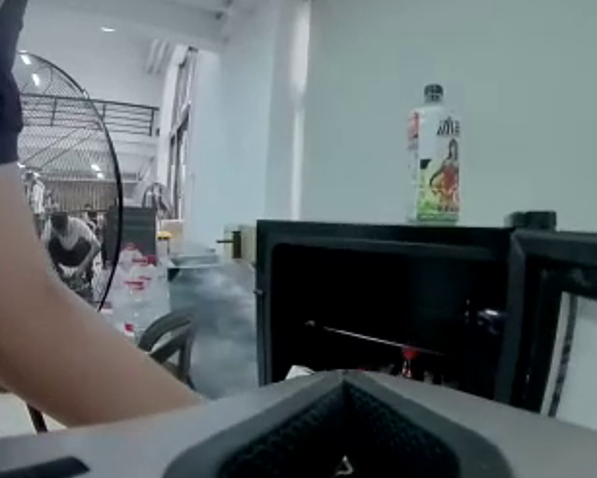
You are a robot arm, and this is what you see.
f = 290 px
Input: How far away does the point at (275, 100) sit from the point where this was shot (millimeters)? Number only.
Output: 1819
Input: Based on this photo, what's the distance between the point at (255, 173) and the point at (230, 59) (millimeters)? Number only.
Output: 1375
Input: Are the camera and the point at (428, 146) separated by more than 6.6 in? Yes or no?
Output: Yes.
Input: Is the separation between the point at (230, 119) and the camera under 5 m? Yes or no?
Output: Yes.
